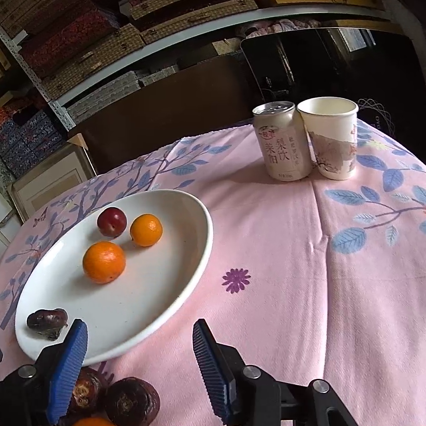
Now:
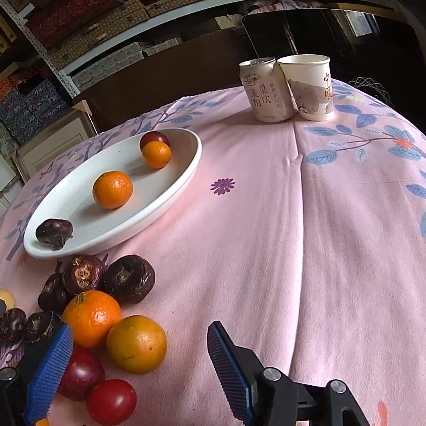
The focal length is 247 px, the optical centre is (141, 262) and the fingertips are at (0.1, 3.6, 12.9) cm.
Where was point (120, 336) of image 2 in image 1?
out of view
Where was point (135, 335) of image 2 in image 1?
out of view
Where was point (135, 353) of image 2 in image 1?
out of view
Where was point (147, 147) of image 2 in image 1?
[136, 225]
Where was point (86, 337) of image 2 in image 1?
out of view
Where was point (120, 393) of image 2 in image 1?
out of view
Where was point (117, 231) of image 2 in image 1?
[118, 348]
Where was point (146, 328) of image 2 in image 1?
out of view
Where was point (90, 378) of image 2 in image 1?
out of view
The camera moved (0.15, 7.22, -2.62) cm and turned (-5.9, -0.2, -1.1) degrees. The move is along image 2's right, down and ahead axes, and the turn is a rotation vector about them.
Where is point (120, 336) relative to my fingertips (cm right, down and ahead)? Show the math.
Match in image 1: out of view, so can't triangulate
Depth by eye ≈ 13.7 cm
Right of the camera = (x − centre x) × depth ÷ focal length = (120 − 141) × 13.7 ÷ 247 = -1.2 cm
Down from the camera = (y − centre y) × depth ÷ focal length = (336 − 262) × 13.7 ÷ 247 = 4.1 cm
Offset = (right, down, depth) − fingertips = (-1.2, 4.1, 13.7) − (0.1, 3.6, 12.9) = (-1.3, 0.5, 0.8) cm
Between the fingers? maybe
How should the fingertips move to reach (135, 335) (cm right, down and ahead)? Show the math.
Match in image 1: out of view, so can't triangulate
Depth by eye ≈ 13.4 cm
Right of the camera = (x − centre x) × depth ÷ focal length = (135 − 141) × 13.4 ÷ 247 = -0.3 cm
Down from the camera = (y − centre y) × depth ÷ focal length = (335 − 262) × 13.4 ÷ 247 = 4.0 cm
Offset = (right, down, depth) − fingertips = (-0.3, 4.0, 13.4) − (0.1, 3.6, 12.9) = (-0.4, 0.4, 0.5) cm
Between the fingers? yes
